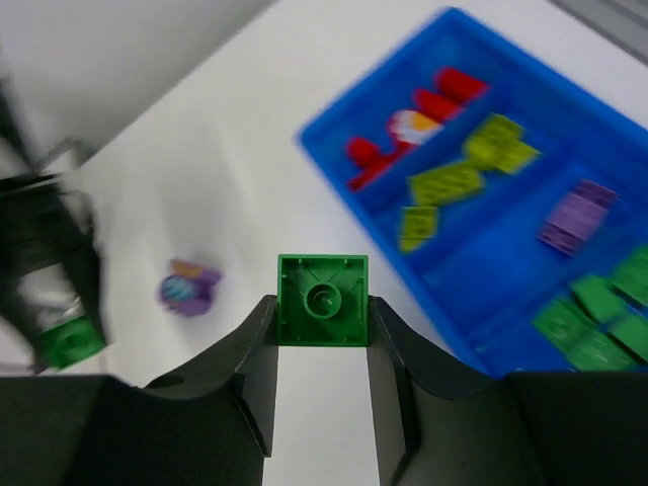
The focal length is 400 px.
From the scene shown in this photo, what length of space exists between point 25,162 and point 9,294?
9.6 cm

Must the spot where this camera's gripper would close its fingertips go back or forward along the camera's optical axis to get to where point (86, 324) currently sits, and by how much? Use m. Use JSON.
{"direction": "forward", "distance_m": 0.139}

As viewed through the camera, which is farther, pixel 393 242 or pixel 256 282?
pixel 256 282

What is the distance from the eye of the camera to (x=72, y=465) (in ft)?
0.105

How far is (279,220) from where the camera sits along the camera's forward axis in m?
0.474

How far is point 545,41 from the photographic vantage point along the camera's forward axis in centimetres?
40.9

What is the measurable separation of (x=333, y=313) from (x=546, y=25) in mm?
441

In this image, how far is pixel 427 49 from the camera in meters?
0.391

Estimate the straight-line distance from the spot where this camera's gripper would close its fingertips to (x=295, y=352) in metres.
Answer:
0.277

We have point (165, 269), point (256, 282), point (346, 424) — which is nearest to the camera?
point (346, 424)

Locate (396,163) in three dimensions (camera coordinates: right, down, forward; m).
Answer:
(0.059, -0.076, 0.361)

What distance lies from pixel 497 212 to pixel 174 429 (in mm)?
342

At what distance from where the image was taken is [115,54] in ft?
2.274

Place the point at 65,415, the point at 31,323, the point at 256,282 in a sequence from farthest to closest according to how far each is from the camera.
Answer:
the point at 256,282
the point at 31,323
the point at 65,415

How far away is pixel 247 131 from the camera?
1.797ft

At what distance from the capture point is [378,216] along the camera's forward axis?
15.90 inches

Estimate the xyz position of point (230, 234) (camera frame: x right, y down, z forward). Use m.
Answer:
(-0.126, -0.017, 0.499)

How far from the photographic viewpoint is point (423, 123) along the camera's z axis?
1.290 ft

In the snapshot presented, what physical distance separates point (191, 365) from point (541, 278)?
32.2 centimetres

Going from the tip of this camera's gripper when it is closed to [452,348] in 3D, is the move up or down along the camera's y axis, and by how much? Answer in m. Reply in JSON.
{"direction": "down", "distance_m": 0.047}

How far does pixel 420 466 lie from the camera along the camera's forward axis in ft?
0.223

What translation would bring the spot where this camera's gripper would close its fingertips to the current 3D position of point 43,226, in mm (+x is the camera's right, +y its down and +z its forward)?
(-182, -35, 103)

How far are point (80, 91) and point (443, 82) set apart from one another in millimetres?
661

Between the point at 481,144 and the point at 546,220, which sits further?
the point at 481,144

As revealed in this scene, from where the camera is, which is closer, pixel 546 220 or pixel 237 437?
pixel 237 437

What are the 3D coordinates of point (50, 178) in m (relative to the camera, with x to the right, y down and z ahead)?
(-0.185, -0.045, 0.258)

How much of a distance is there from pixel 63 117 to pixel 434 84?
69.4 cm
